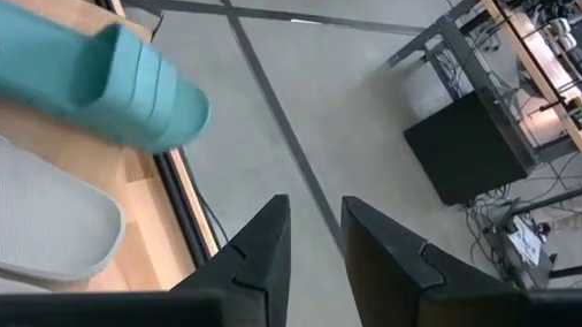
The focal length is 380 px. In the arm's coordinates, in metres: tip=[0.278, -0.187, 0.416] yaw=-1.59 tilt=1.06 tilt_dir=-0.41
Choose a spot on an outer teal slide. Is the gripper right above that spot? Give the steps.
Outer teal slide: at (98, 80)
Spot straight below the gripper: (118, 319)
Offset right in the image: about -0.068 m
Offset up in the image: about 0.195 m
Image right, in the arm's axes = (cos(yaw), sin(yaw)) = (cos(-1.59), sin(-1.59)) = (-0.019, -1.000)
Image up, in the arm's axes = (-sin(yaw), cos(yaw)) = (1.000, -0.019)
Move = offset right * image right + offset up * image up = -0.068 * (-0.019, -1.000) + 0.195 * (1.000, -0.019) = (0.196, 0.064) m
New position = tip + move = (0.278, -0.187) + (0.196, 0.064) = (0.474, -0.123) m
Length of the move = sqrt(0.196^2 + 0.064^2) = 0.206 m
Lined up (within 0.02 m)? 0.206 >= 0.02, so no
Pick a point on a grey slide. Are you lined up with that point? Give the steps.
Grey slide: at (18, 219)
Spot straight below the gripper: (118, 319)
Offset right in the image: about -0.085 m
Offset up in the image: about 0.062 m
Image right, in the arm's axes = (cos(yaw), sin(yaw)) = (cos(-1.59), sin(-1.59)) = (-0.019, -1.000)
Image up, in the arm's axes = (-sin(yaw), cos(yaw)) = (1.000, -0.019)
Move = offset right * image right + offset up * image up = -0.085 * (-0.019, -1.000) + 0.062 * (1.000, -0.019) = (0.064, 0.084) m
New position = tip + move = (0.278, -0.187) + (0.064, 0.084) = (0.342, -0.103) m
Length of the move = sqrt(0.064^2 + 0.084^2) = 0.106 m
Lined up (within 0.02 m)? 0.106 >= 0.02, so no
